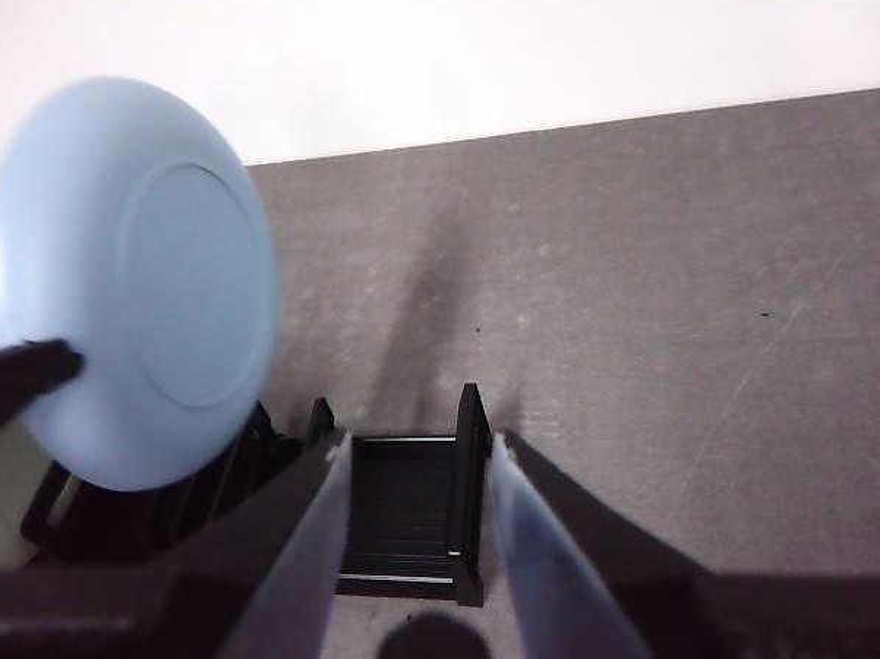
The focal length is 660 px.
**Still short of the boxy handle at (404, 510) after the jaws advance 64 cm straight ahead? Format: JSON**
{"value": false}

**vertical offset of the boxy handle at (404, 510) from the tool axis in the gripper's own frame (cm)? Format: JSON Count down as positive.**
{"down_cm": 22.6}

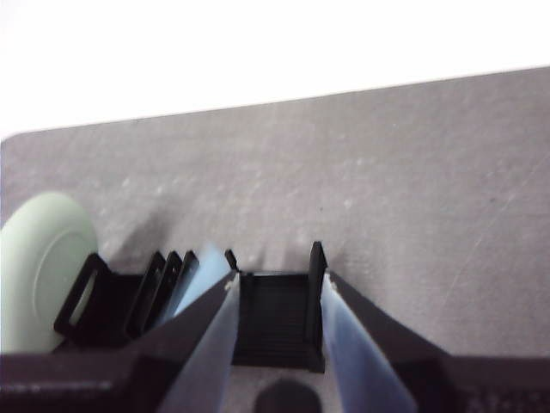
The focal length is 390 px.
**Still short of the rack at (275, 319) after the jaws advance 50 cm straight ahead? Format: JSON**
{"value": false}

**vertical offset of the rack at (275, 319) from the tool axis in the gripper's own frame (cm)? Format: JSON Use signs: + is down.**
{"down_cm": 22.4}

